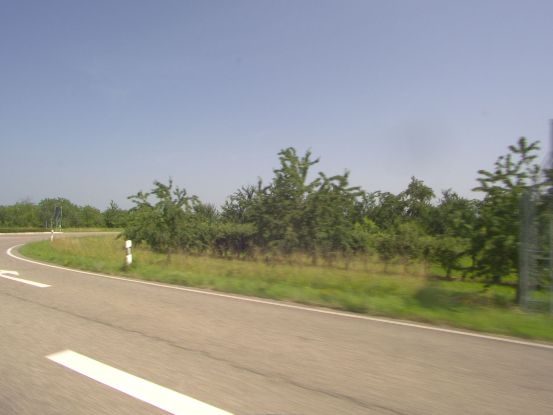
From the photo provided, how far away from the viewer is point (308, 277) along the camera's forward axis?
8837mm

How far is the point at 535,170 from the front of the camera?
45.0ft

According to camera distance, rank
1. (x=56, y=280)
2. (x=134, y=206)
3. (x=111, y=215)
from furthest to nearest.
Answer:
(x=111, y=215), (x=134, y=206), (x=56, y=280)

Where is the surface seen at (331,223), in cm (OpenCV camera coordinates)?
(276, 77, 1702)

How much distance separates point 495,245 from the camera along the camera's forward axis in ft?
42.0

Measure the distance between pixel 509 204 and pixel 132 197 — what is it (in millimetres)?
20061

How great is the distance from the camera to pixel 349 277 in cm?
821

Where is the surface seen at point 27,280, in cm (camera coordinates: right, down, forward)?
(-658, 185, 881)

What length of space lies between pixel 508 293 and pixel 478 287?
1354mm

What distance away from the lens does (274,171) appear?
19254 millimetres

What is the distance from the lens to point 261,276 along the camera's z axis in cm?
943

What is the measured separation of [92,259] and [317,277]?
32.0 ft

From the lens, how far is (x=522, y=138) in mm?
13525

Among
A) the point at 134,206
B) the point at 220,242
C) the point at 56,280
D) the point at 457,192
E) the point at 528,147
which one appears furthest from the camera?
the point at 457,192

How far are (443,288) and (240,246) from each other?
14434 millimetres

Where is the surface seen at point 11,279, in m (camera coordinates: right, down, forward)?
(-7.10, 1.84, 8.89)

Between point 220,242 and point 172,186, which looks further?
point 220,242

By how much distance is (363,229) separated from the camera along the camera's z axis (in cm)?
2723

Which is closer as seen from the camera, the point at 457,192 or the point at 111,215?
the point at 457,192

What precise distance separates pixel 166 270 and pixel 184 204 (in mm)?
11860

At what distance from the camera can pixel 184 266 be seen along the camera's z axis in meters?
11.4

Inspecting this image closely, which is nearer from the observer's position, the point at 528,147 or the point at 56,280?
the point at 56,280

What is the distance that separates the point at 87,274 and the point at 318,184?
1250 cm
